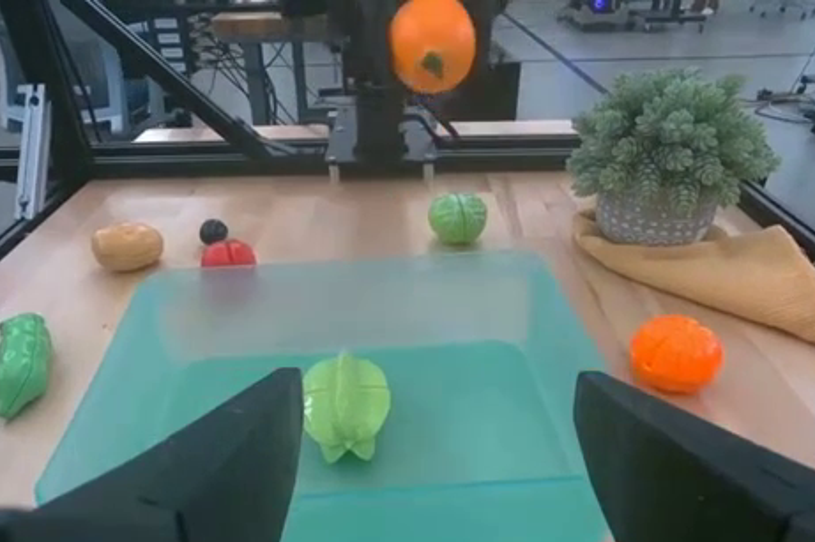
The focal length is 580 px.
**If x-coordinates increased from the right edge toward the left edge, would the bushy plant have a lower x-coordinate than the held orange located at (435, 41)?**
yes

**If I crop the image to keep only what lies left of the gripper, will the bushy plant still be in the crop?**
no

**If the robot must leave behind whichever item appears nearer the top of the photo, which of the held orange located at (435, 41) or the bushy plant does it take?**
the bushy plant

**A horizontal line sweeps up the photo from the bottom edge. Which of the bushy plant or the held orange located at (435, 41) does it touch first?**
the bushy plant

